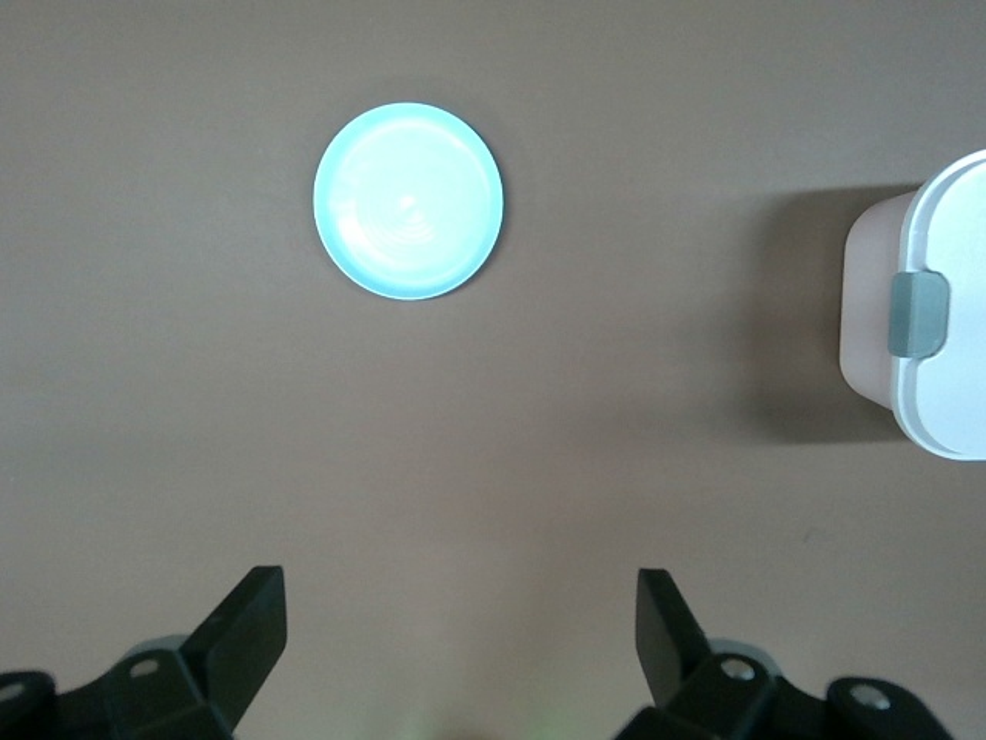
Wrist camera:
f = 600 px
> Is the breadth of the blue plate near <409, 188> smaller than 26 cm? Reply YES or NO.
YES
> What's the distance to the blue plate near <409, 188> from the camera position? Round it.
Roughly 59 cm from the viewpoint.
